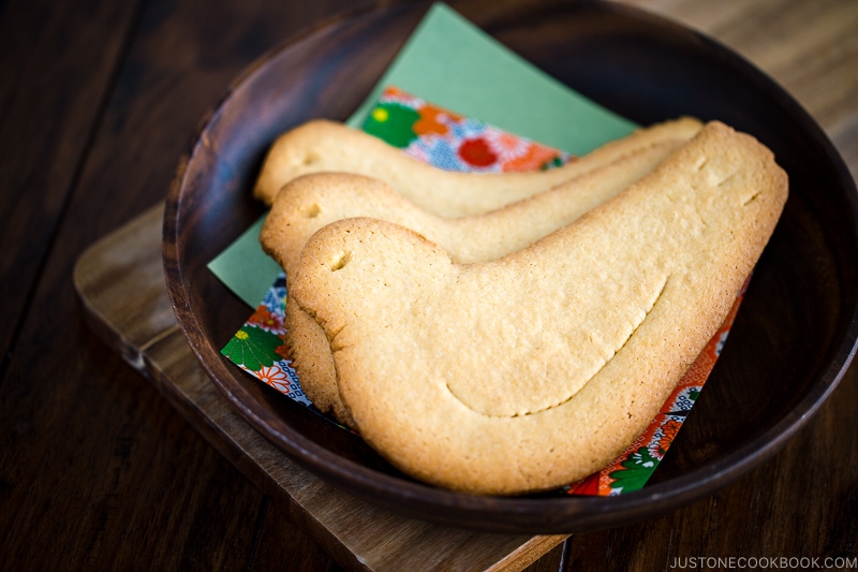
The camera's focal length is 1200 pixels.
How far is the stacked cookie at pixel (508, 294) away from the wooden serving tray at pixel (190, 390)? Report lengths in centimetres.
~8.2cm.
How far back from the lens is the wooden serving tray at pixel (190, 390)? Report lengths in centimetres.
~28.9cm.
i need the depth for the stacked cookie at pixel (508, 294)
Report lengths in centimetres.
~26.5cm.
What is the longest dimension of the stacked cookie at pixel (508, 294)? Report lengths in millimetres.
~105mm.
